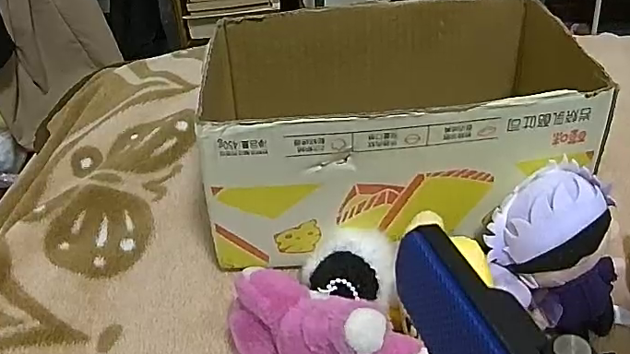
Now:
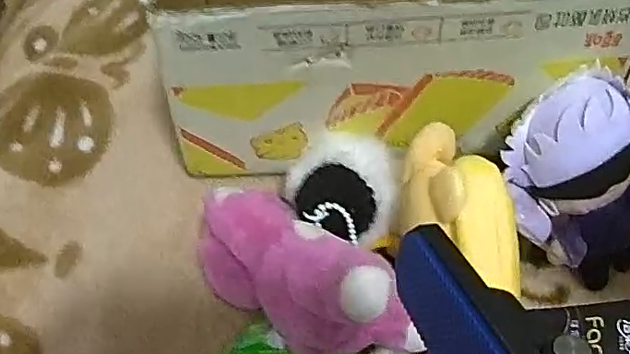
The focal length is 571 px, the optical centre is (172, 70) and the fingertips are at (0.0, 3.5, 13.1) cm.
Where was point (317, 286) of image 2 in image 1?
[328, 330]
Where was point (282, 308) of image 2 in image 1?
out of view
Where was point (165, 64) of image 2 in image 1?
[206, 167]
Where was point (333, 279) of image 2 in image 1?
[341, 321]
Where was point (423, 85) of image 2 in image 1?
[417, 184]
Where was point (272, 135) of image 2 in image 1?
[292, 231]
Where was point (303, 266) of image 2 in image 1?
[317, 317]
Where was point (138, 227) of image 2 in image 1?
[174, 312]
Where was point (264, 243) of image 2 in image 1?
[284, 307]
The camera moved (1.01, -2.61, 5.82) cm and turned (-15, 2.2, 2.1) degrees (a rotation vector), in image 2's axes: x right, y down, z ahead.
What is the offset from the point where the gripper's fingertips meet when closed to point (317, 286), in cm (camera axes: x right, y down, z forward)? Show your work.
In image 1: (328, 330)
Lens distortion: too large to triangulate
Depth by eye: about 17.9 cm
Right of the camera: about 4.9 cm
Down from the camera: about 7.3 cm
Offset = (right, down, depth) - fingertips = (4.9, 7.3, 17.9) - (0.0, 3.5, 13.1) = (4.9, 3.8, 4.8) cm
Between the fingers? no
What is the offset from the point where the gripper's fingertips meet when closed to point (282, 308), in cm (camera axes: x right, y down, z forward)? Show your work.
In image 1: out of view, so can't triangulate
Depth by eye: about 19.7 cm
Right of the camera: about 4.1 cm
Down from the camera: about 8.9 cm
Offset = (right, down, depth) - fingertips = (4.1, 8.9, 19.7) - (0.0, 3.5, 13.1) = (4.1, 5.4, 6.6) cm
Between the fingers? no
